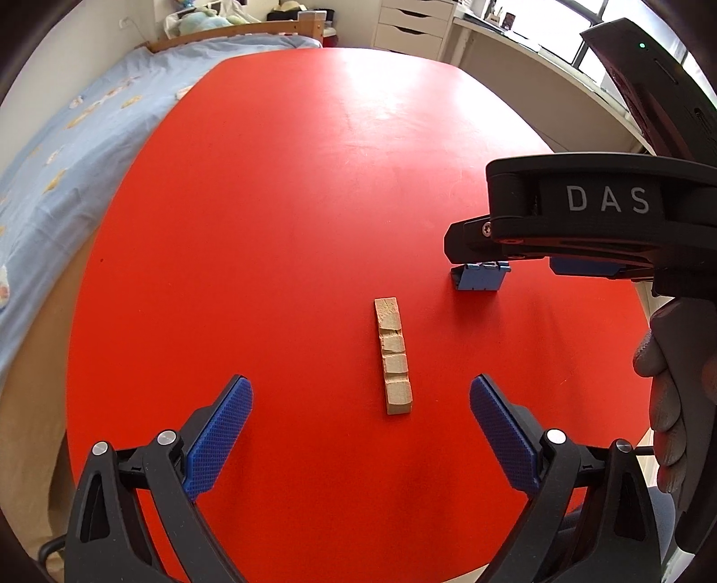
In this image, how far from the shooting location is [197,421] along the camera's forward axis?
0.249 ft

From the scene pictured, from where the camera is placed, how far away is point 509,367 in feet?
0.460

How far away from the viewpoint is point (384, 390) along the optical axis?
5.02 inches

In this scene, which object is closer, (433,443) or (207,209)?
(433,443)

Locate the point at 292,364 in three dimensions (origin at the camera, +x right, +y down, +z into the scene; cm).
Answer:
(-3.3, 2.9, 12.7)

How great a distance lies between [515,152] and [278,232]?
0.940 feet

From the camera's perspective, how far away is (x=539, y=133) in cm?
131.1

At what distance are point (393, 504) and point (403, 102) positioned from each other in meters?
0.376

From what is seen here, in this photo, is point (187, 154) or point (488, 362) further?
point (187, 154)

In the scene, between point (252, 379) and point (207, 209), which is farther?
point (207, 209)

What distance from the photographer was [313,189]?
17.8 centimetres

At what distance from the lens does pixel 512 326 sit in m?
0.152

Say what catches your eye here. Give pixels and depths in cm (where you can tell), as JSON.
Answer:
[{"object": "pale blue cover", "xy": [58, 148]}, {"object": "red table", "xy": [278, 189], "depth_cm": 17.4}, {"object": "notched wooden strip", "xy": [393, 354], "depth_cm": 13.1}]

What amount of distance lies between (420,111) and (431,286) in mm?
239

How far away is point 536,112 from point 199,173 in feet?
6.537

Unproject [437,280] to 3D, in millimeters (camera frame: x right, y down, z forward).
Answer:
(45, -14, 158)

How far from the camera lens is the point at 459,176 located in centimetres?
20.9

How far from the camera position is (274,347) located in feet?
0.424
